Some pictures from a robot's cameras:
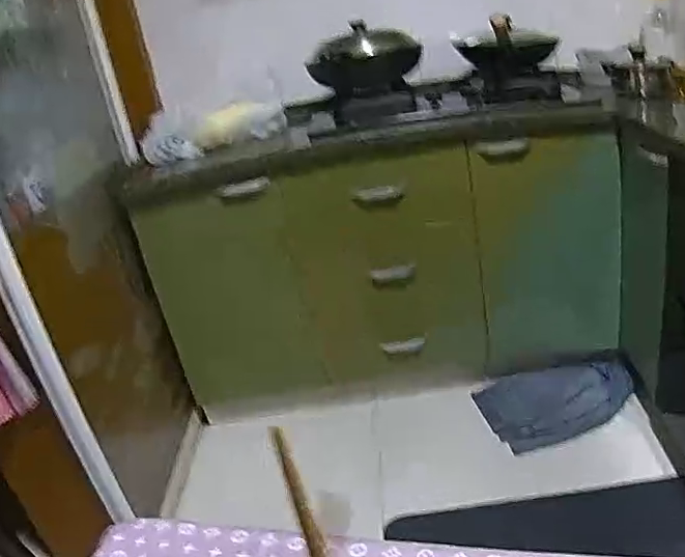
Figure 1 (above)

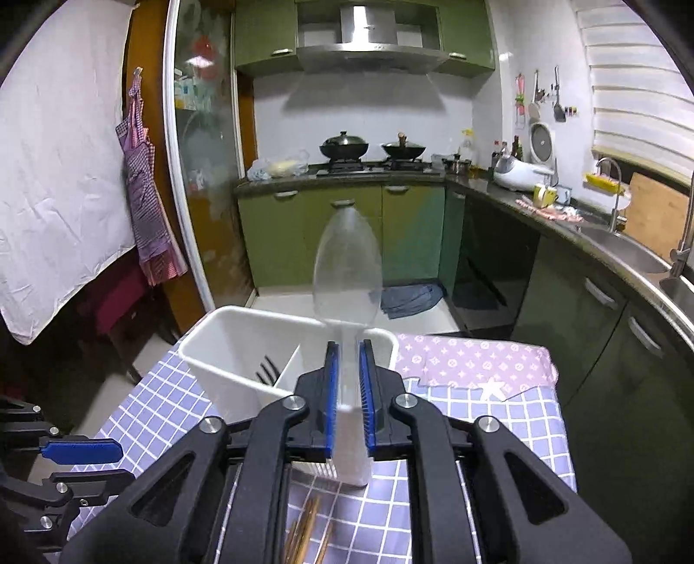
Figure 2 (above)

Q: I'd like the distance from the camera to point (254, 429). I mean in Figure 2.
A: Looks like 0.07 metres.
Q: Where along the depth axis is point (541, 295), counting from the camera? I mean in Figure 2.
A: I'd estimate 0.71 metres.
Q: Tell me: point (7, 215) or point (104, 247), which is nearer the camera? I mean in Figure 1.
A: The nearer one is point (7, 215).
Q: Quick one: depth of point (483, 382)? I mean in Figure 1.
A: Close to 1.87 metres.
